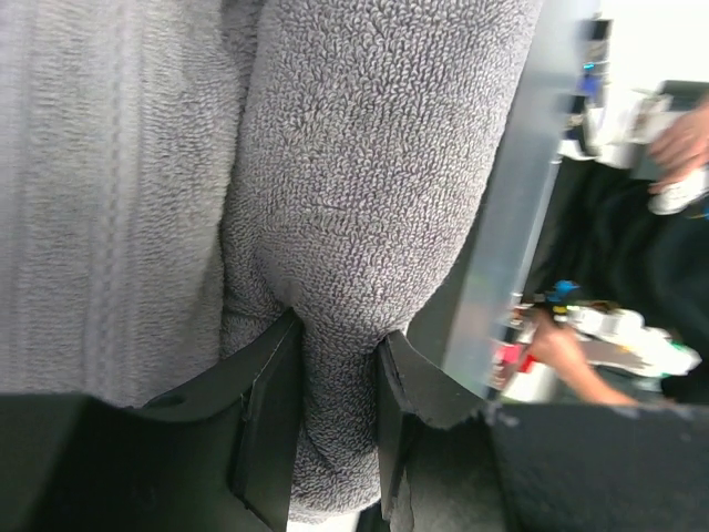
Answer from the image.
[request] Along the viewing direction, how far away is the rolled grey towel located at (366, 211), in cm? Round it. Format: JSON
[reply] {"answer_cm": 11}
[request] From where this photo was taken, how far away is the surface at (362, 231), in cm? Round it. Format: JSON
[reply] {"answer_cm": 12}
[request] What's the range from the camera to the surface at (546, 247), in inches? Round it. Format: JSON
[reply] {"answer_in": 39}
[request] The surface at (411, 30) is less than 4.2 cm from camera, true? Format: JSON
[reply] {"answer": false}
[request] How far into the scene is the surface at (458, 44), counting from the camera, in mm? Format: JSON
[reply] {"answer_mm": 104}
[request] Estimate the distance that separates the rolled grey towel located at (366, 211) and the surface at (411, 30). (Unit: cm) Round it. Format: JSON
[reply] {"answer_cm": 4}
